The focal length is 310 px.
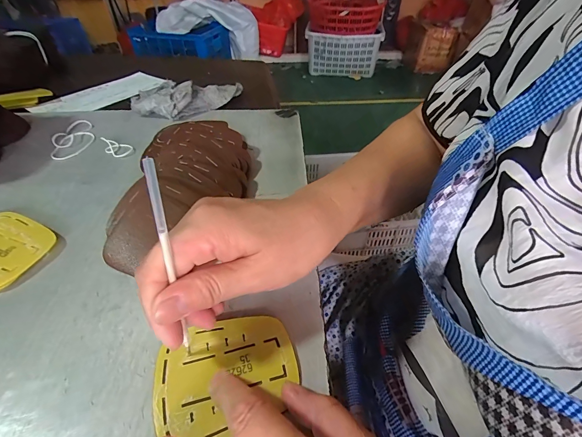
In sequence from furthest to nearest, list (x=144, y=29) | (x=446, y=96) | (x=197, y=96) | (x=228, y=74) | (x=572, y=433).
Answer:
1. (x=144, y=29)
2. (x=228, y=74)
3. (x=197, y=96)
4. (x=446, y=96)
5. (x=572, y=433)

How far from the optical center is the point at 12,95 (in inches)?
18.66

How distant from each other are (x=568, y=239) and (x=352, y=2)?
2853mm

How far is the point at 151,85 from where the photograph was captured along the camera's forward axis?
0.55 meters

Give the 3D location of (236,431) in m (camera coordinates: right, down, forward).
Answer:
(-0.024, 0.094, 0.136)

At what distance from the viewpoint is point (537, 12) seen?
0.640 feet

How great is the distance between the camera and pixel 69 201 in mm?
307

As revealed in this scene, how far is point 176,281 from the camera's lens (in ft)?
0.54

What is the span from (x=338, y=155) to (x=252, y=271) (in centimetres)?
109.8

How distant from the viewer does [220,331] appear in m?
0.21

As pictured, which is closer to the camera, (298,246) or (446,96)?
(298,246)

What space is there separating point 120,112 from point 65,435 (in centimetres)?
41.2

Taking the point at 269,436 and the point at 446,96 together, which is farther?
the point at 446,96

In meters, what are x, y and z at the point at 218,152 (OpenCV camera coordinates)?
(-0.078, -0.071, 0.334)

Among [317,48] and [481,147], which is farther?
[317,48]

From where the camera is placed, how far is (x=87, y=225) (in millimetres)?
284

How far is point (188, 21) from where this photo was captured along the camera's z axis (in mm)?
2163

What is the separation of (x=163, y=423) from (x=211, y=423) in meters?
0.03

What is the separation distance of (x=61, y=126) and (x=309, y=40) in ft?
8.21

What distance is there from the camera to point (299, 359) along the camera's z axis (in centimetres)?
19.6

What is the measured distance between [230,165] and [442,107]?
214mm

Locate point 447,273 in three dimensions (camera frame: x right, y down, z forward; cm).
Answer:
(10.3, 3.6, 20.4)

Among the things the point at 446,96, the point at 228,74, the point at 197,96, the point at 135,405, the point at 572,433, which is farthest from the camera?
the point at 228,74
